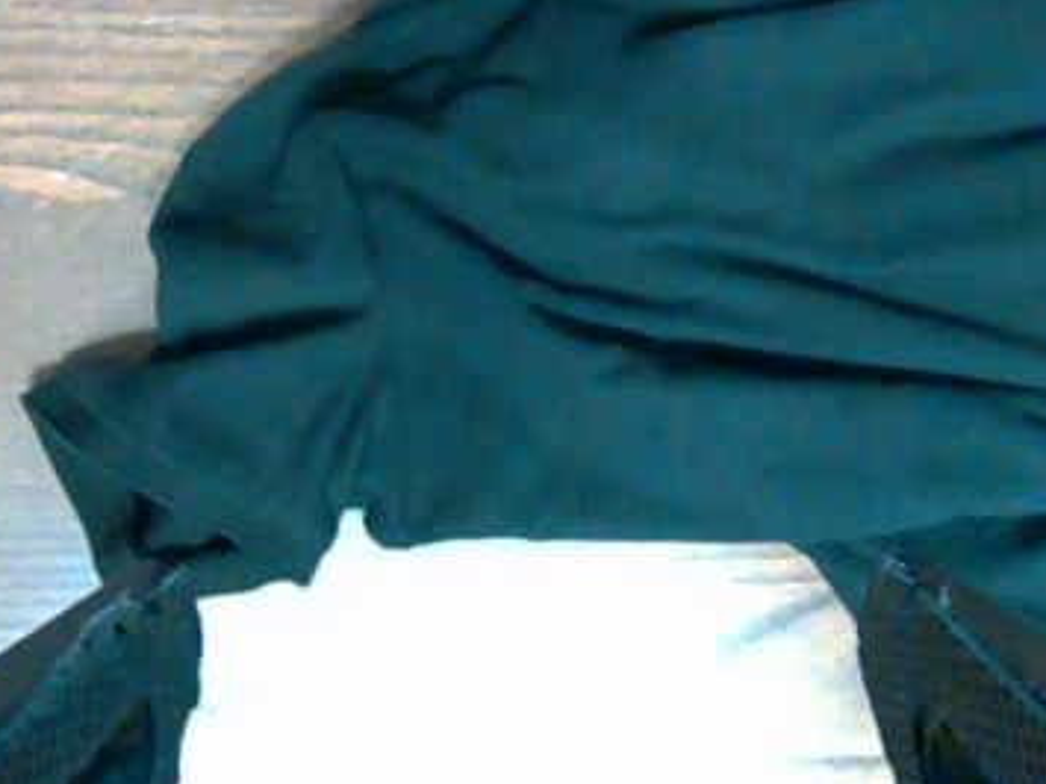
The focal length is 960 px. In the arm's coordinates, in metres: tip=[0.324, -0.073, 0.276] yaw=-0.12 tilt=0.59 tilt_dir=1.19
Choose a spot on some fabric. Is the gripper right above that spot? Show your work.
Fabric: pixel (708, 243)
Going straight down, the gripper lands at: (409, 433)
Gap right in the picture ≈ 0.117 m
Gap up in the picture ≈ 0.076 m
Picture right, in the arm's axes = (cos(yaw), sin(yaw)) = (cos(-0.12), sin(-0.12)) = (0.993, -0.120)
Picture up, in the arm's axes = (-sin(yaw), cos(yaw)) = (0.120, 0.993)
Move = gap right * picture right + gap up * picture up = 0.117 * (0.993, -0.120) + 0.076 * (0.120, 0.993) = (0.125, 0.061) m
New position = tip + move = (0.324, -0.073) + (0.125, 0.061) = (0.449, -0.012) m
Length of the move = sqrt(0.125^2 + 0.061^2) = 0.139 m
Lined up (within 0.02 m)? 0.139 >= 0.02, so no
